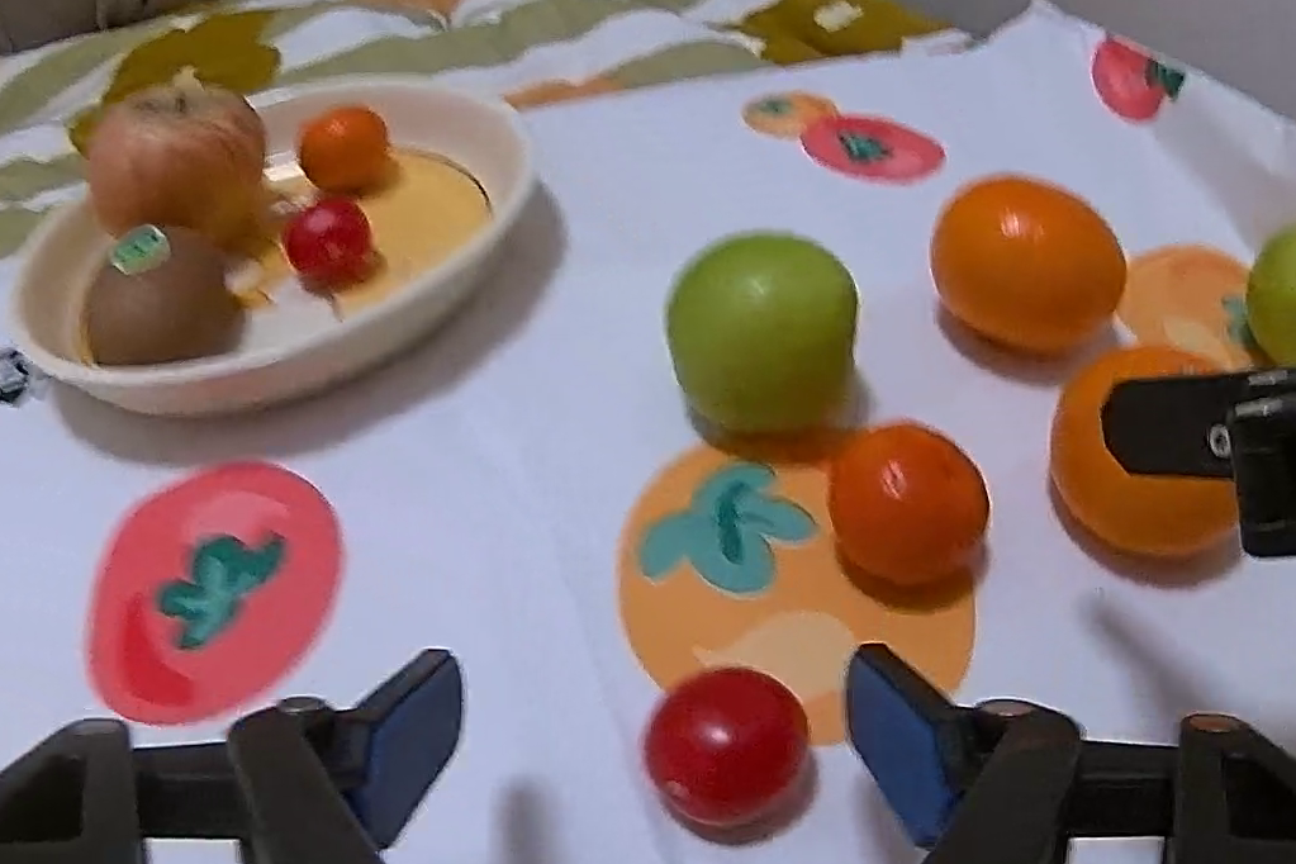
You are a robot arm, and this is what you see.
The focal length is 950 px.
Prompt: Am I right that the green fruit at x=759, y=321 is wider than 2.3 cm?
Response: Yes

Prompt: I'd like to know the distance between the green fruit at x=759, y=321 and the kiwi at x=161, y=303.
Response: About 17.5 cm

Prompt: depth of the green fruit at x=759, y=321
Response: About 22.7 cm

